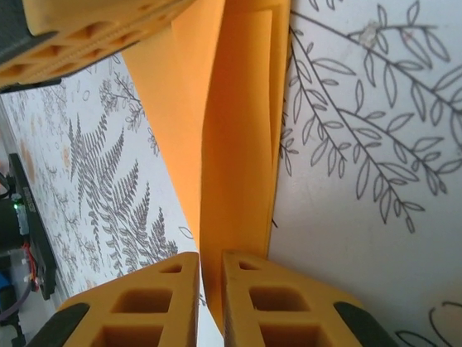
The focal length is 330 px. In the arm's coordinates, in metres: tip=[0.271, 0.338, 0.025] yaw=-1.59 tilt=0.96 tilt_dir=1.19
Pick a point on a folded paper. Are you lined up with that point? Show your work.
Folded paper: at (237, 156)
Where the gripper would land if lowered vertically: (216, 264)
Gap right in the image ≈ 0.003 m
Gap up in the image ≈ 0.032 m
Image right, in the arm's axes = (cos(yaw), sin(yaw)) = (cos(-1.59), sin(-1.59)) = (-0.019, -1.000)
Image up, in the arm's axes = (-sin(yaw), cos(yaw)) = (1.000, -0.019)
Move = gap right * image right + gap up * image up = 0.003 * (-0.019, -1.000) + 0.032 * (1.000, -0.019) = (0.032, -0.004) m
Goal = tip + move = (0.271, 0.338) + (0.032, -0.004) = (0.303, 0.334) m
Distance to move = sqrt(0.032^2 + (-0.004)^2) = 0.032 m
Lined up (within 0.02 m)? 0.032 >= 0.02, so no
